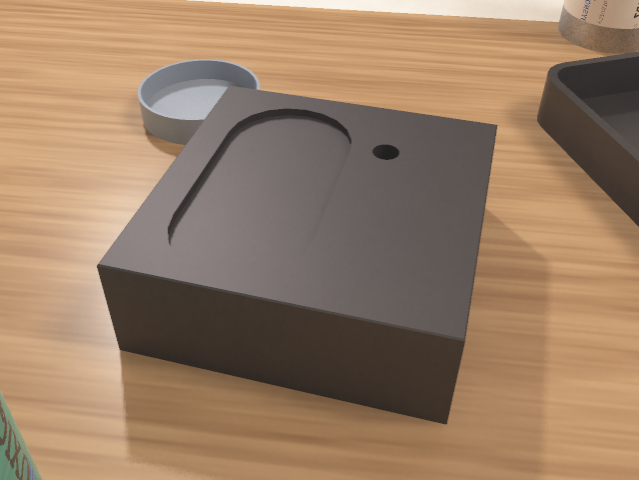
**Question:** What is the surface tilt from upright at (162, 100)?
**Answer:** 90°

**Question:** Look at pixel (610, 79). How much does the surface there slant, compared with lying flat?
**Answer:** 90°

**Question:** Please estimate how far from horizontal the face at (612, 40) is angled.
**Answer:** 90°

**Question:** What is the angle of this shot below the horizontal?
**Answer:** 41°

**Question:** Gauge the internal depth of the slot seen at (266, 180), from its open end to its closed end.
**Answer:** 0.3 cm

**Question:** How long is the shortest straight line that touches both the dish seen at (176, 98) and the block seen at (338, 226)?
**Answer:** 1.8 cm

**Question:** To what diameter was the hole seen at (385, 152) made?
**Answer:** 1.0 cm

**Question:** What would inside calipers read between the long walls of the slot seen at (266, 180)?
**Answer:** 4.7 cm

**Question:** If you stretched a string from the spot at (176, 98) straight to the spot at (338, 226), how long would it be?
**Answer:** 16.6 cm

